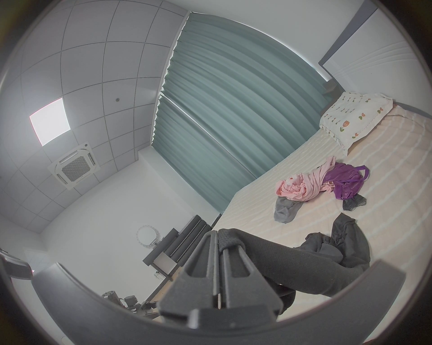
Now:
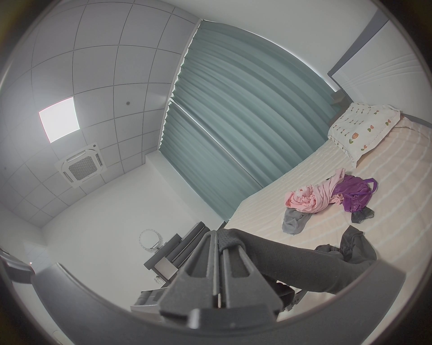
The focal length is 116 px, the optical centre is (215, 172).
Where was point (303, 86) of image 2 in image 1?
[294, 76]
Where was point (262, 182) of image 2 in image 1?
[255, 173]
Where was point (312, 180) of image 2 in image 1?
[303, 169]
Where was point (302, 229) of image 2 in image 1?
[293, 218]
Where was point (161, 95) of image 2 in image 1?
[151, 90]
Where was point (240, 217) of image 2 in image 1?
[234, 208]
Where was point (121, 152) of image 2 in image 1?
[113, 150]
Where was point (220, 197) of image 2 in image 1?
[214, 190]
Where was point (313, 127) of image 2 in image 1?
[305, 117]
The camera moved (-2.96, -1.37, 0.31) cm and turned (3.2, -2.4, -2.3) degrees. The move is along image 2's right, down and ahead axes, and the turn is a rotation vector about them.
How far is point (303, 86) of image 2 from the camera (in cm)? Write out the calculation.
In image 1: (294, 76)
Lens distortion: too large to triangulate
Depth by eye ≈ 97.1 cm
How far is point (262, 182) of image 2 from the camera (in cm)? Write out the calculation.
In image 1: (255, 173)
Lens distortion: small
Corrected for the turn = (255, 173) rotated by (-3.2, 2.4, 2.3) degrees = (260, 181)
Shift in x = 260 - 262 = -2 px, too small to triangulate
Depth by eye ≈ 189.3 cm
